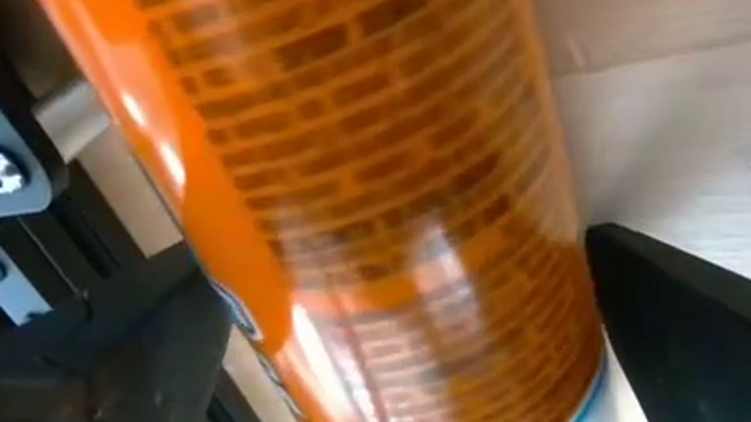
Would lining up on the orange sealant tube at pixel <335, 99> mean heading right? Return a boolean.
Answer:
false
